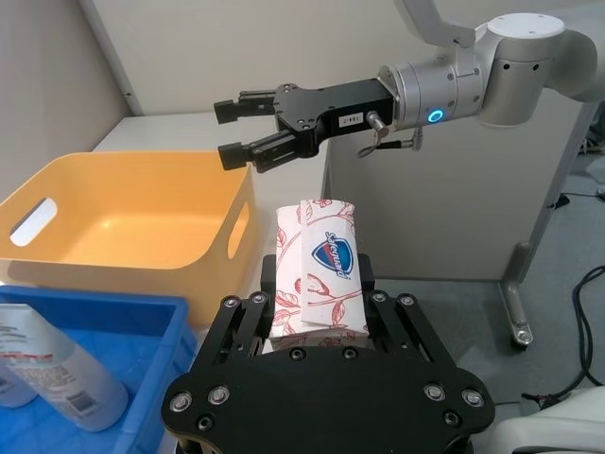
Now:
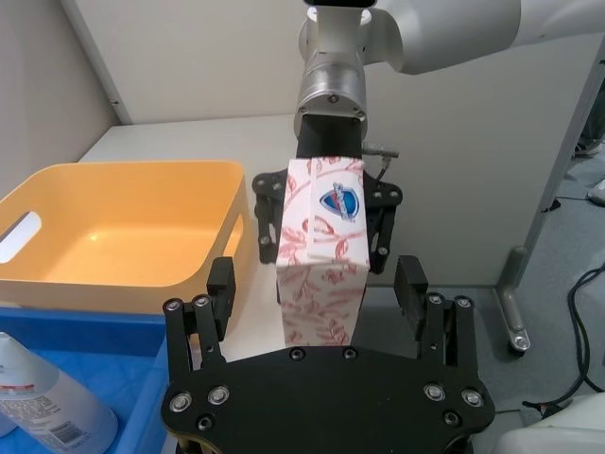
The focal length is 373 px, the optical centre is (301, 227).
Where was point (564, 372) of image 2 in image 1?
[566, 367]
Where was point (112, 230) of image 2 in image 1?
[124, 217]
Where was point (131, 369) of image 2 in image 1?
[141, 347]
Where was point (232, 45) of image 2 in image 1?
[241, 38]
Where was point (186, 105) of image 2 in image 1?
[196, 97]
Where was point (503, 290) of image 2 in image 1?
[507, 285]
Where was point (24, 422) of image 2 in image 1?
[43, 389]
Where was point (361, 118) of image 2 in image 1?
moved
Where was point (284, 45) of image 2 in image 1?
[292, 39]
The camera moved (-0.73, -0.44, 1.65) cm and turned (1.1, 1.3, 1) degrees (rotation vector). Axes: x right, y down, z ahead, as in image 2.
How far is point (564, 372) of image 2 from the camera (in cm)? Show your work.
Match in image 1: (566, 367)
Lens distortion: small
Without the rotation = (566, 367) rotated by (-1.1, -1.3, -1) degrees = (558, 368)
Shift in x = 558 - 564 = -6 px, too small to triangulate
Estimated depth ≈ 98.6 cm
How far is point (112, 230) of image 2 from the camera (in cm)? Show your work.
Match in image 1: (124, 217)
Lens distortion: small
Without the rotation = (124, 217) rotated by (-1.1, -1.3, -1) degrees = (113, 227)
Shift in y = 227 - 230 = -3 px, too small to triangulate
Estimated depth ≈ 51.2 cm
